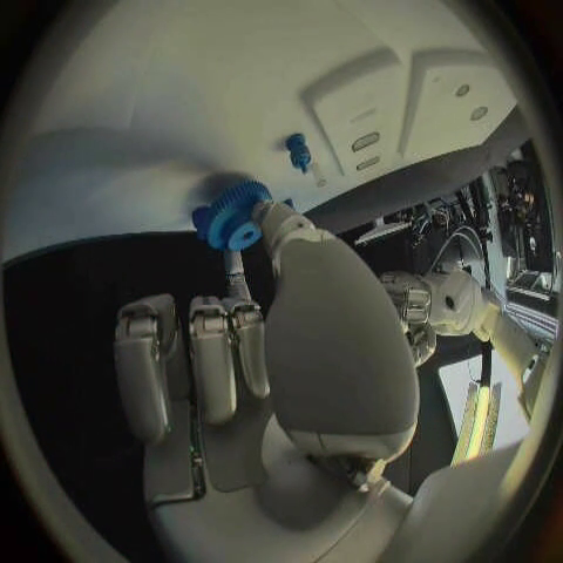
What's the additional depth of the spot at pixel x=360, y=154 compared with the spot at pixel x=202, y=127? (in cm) The depth gap between the spot at pixel x=202, y=127 and the farther spot at pixel x=360, y=154 is 4.7 cm.
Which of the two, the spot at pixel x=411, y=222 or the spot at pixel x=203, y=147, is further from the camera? Comparing the spot at pixel x=203, y=147 and the spot at pixel x=411, y=222, the more distant object is the spot at pixel x=411, y=222.
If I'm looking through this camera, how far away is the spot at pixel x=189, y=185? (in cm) Looking through the camera, the spot at pixel x=189, y=185 is about 10.0 cm away.
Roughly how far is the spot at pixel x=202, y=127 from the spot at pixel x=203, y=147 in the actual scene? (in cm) distance from the spot at pixel x=202, y=127 to the spot at pixel x=203, y=147 is roughly 1.4 cm
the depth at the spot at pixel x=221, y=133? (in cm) From the viewpoint of this photo, the spot at pixel x=221, y=133 is 7.0 cm away.
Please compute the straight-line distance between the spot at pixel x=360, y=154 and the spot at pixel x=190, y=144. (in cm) The direct distance between the spot at pixel x=360, y=154 and the spot at pixel x=190, y=144 works out to 13.0 cm.
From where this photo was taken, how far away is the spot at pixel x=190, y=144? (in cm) In this image, the depth of the spot at pixel x=190, y=144 is roughly 6.8 cm.
